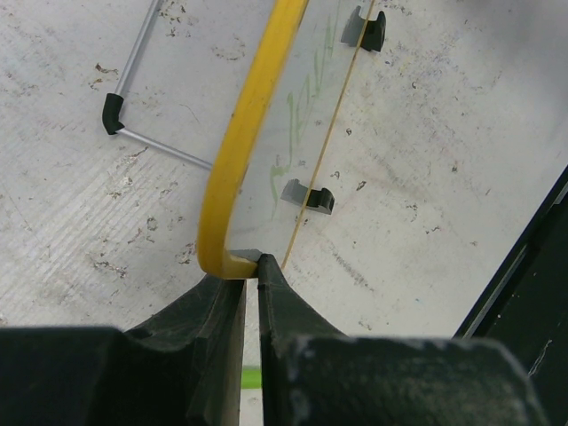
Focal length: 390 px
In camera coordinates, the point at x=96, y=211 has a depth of twenty-five centimetres.
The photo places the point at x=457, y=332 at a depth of thirty-five centimetres.
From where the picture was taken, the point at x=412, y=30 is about thirty-four centimetres away.
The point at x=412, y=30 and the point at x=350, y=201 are sixteen centimetres apart.
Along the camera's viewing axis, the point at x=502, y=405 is three centimetres out.
